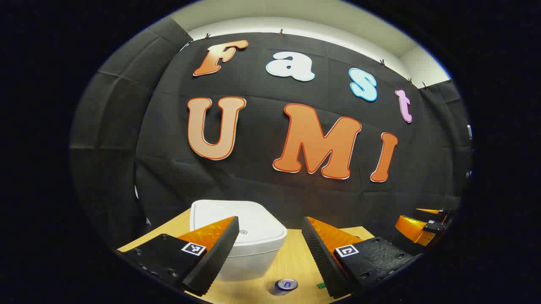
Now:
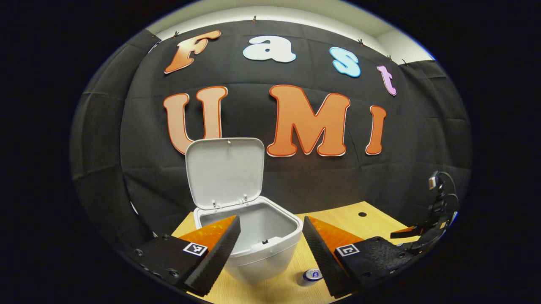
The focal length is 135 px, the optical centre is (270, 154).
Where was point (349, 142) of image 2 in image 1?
[354, 167]
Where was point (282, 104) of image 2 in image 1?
[294, 122]
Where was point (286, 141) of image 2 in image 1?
[293, 158]
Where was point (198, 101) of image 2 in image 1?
[219, 107]
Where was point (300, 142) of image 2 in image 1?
[305, 161]
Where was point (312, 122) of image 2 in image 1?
[321, 143]
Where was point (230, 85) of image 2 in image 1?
[250, 97]
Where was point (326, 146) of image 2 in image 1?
[331, 168]
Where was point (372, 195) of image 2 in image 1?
[370, 222]
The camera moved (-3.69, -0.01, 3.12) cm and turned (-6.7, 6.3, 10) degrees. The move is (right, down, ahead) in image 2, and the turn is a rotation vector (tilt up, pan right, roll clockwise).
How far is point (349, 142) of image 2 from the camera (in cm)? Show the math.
In image 1: (354, 167)
Lens distortion: too large to triangulate
Depth by eye: about 57.5 cm
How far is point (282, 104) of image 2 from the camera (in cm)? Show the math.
In image 1: (294, 122)
Lens distortion: too large to triangulate
Depth by eye: about 50.8 cm
